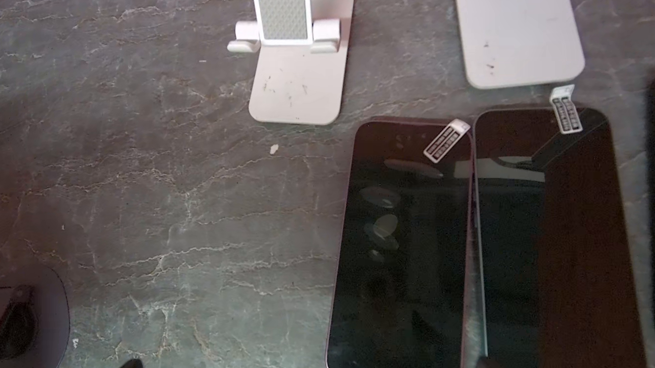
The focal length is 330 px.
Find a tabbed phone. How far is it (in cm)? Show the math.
Location: (396, 323)
Endpoints: (339, 256), (466, 264)
Size in pixels = √((466 - 339)² + (264 - 256)²) = 127 px
Physical size ≈ 7.0 cm
Distance from the camera = focal length × physical size / size in pixels = 330 × 7.0 / 127 = 18.2 cm
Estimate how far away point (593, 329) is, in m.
0.165
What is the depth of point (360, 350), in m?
0.184
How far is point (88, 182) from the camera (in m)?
0.258
